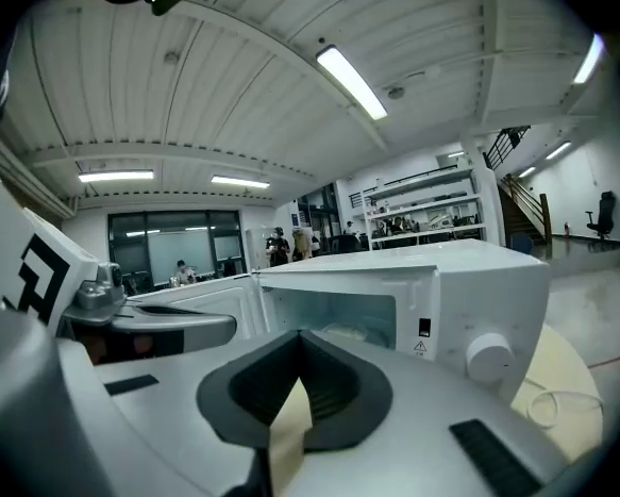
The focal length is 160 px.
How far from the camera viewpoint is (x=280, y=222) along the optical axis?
5.679 m

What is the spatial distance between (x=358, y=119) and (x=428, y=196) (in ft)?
15.531

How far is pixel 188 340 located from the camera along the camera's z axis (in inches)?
3.76

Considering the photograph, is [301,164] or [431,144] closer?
[431,144]

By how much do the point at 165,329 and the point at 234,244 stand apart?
518.6cm

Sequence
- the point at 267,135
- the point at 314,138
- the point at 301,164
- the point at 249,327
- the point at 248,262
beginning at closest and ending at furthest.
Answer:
1. the point at 249,327
2. the point at 267,135
3. the point at 314,138
4. the point at 301,164
5. the point at 248,262

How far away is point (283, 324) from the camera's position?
0.394 meters

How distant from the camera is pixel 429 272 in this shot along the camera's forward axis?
13.9 centimetres

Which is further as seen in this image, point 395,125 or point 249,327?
point 395,125

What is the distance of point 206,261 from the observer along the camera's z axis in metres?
4.041

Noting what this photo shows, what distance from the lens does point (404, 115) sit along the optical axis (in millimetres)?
2020

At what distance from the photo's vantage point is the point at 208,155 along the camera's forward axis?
214.6 centimetres

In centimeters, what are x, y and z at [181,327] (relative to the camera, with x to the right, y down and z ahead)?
(-9.7, 6.0, 9.3)

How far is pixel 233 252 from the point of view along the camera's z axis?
4687 mm

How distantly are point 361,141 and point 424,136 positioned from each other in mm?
1268

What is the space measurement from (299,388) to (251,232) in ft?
14.599

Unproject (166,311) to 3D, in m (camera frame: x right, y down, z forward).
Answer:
(-0.142, 0.062, 0.119)

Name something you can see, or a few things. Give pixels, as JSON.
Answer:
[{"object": "white cable", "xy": [547, 406]}]
